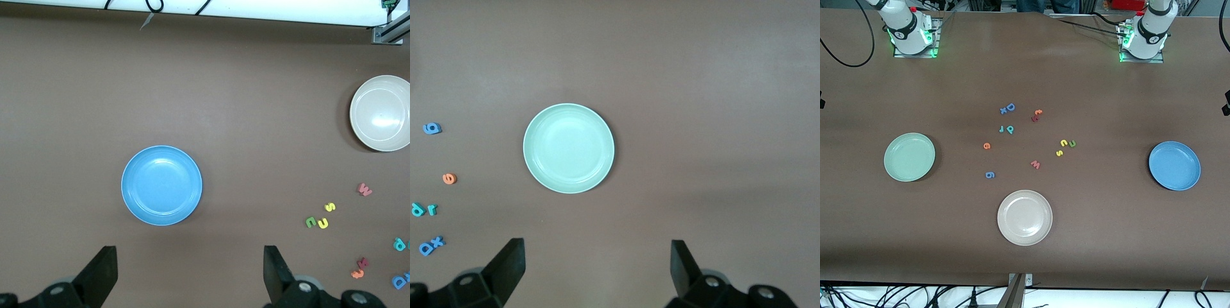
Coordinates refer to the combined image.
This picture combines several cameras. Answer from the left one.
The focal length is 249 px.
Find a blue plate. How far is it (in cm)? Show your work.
Position in the image: (161, 185)
Endpoints: (121, 185), (202, 185)
Apparent size = 202 - 121 = 81 px
True size ~ 20.0 cm
Depth = focal length * true size / apparent size = 249 * 20.0 / 81 = 61.5 cm
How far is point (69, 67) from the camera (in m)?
0.619
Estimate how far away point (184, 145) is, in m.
0.635
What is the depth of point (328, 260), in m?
0.655
